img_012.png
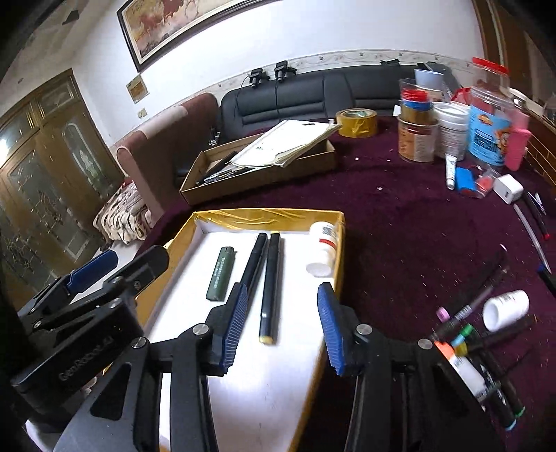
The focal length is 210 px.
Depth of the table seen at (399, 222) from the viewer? 26 centimetres
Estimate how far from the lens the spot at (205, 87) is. 150 centimetres
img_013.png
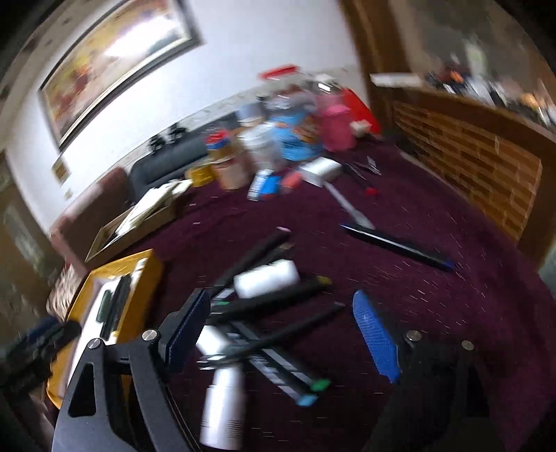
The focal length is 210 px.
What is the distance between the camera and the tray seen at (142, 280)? 28 centimetres
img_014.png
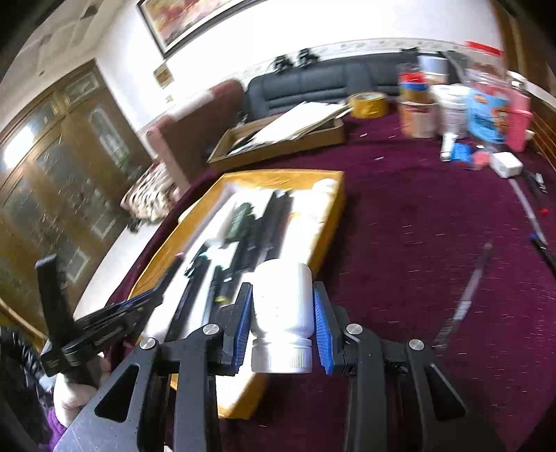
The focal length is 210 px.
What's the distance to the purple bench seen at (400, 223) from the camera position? 24 centimetres
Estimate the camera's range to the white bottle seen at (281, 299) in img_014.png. 10 centimetres
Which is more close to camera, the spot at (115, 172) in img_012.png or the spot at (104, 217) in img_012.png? The spot at (104, 217) in img_012.png
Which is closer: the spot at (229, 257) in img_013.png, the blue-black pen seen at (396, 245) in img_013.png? The blue-black pen seen at (396, 245) in img_013.png
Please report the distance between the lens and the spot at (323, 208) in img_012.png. 31 centimetres
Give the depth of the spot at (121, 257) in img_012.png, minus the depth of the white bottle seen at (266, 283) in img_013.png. 157 centimetres
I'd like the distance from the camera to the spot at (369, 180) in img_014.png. 31 centimetres
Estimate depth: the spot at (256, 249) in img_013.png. 28 centimetres
